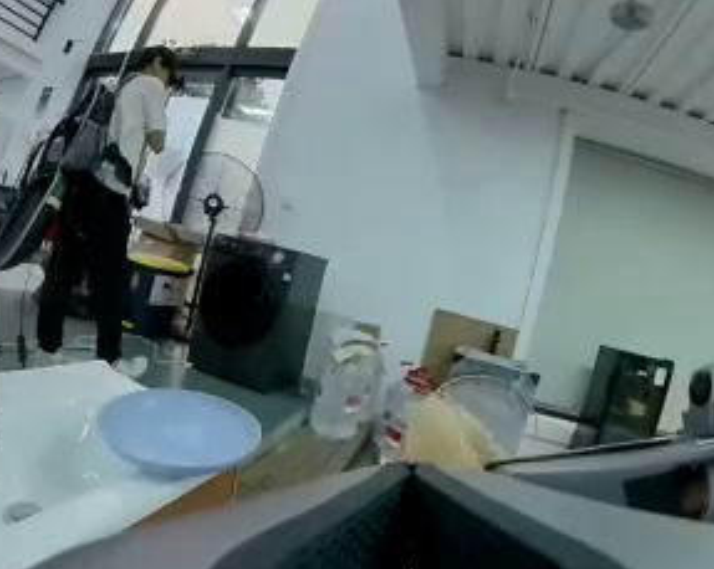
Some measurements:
Report the depth value at the surface at (x=444, y=127). Report lengths in cm. Don't use digits.
two hundred fifty-six centimetres
What's the z-distance of the surface at (x=279, y=480) from the camera? Report lengths in cm. Don't use digits.
one hundred forty-one centimetres
Quick one: the surface at (x=177, y=453) or the surface at (x=384, y=65), which is farther out from the camera?
the surface at (x=384, y=65)
What's the distance between the surface at (x=444, y=147) and the surface at (x=431, y=274)? Report lengths in cm. Don't use digits.
ninety-two centimetres
So how far away from us is the surface at (x=250, y=446) in this picture? Report lengths in cm. Don't use digits.
fifty-seven centimetres
Give me the depth of the surface at (x=431, y=274). Report lengths in cm. Don't use digits.
two hundred fifty-five centimetres
